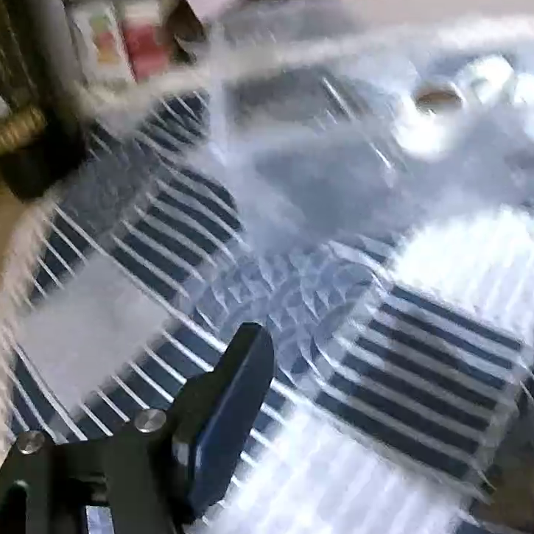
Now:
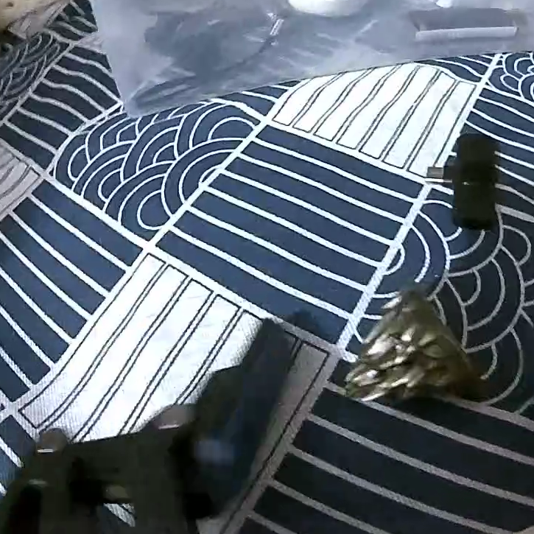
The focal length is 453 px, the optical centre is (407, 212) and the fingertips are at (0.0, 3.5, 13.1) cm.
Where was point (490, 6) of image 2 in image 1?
out of view
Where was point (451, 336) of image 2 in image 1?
out of view
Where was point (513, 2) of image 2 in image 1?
out of view
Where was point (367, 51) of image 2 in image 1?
[470, 195]
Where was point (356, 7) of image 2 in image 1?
[457, 147]
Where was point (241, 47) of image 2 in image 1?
[355, 193]
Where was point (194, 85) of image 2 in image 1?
[314, 228]
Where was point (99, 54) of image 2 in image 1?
[206, 175]
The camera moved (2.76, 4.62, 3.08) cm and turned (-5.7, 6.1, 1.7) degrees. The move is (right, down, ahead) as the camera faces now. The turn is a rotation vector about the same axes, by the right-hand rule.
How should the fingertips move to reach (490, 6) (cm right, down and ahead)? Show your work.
In image 1: out of view, so can't triangulate
Estimated depth ≈ 20.8 cm
Right of the camera ≈ 4.2 cm
Down from the camera ≈ -10.4 cm
Offset = (right, down, depth) - fingertips = (4.2, -10.4, 20.8) - (0.0, 3.5, 13.1) = (4.2, -13.9, 7.7) cm
Between the fingers? no
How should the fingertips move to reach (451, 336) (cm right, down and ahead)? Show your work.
In image 1: out of view, so can't triangulate
Estimated depth ≈ 11.4 cm
Right of the camera = (x - centre x) × depth / focal length = (451 - 407) × 11.4 / 453 = 1.1 cm
Down from the camera = (y - centre y) × depth / focal length = (336 - 212) × 11.4 / 453 = 3.1 cm
Offset = (right, down, depth) - fingertips = (1.1, 3.1, 11.4) - (0.0, 3.5, 13.1) = (1.1, -0.4, -1.7) cm
Between the fingers? yes
